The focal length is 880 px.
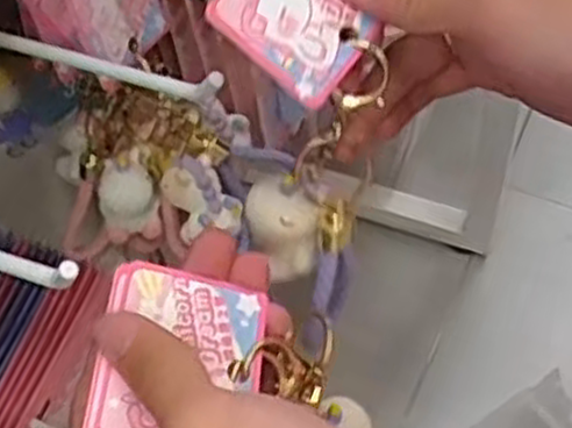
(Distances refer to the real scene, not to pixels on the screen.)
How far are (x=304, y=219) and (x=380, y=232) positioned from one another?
64.0 cm

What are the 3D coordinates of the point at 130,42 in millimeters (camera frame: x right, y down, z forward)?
(-70, -77, 396)

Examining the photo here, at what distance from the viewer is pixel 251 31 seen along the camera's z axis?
0.963ft

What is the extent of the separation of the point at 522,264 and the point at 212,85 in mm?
715

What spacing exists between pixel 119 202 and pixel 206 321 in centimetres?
16.2

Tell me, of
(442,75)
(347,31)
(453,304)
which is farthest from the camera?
(453,304)

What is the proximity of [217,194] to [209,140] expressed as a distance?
0.030 m

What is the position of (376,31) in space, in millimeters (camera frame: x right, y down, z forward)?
(31, -64, 305)

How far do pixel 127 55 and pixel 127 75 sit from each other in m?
0.065

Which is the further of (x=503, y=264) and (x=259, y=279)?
(x=503, y=264)

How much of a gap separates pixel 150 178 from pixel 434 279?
21.72 inches

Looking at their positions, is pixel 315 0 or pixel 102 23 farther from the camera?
pixel 102 23

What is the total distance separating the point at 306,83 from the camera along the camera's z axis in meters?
0.296

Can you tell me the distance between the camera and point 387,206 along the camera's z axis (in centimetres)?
97.9

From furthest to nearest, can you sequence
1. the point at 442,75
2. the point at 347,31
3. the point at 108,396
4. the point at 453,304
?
1. the point at 453,304
2. the point at 442,75
3. the point at 347,31
4. the point at 108,396

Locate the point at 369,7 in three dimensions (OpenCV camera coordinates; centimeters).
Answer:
(2.9, -7.1, 30.3)

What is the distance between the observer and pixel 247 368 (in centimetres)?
29.6

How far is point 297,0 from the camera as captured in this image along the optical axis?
29.9 cm

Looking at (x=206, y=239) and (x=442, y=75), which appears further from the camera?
(x=442, y=75)

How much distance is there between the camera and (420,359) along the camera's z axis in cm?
89.4

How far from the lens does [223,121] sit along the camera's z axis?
0.463 m

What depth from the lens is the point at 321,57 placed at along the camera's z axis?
0.298 meters

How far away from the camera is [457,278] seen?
0.956 meters
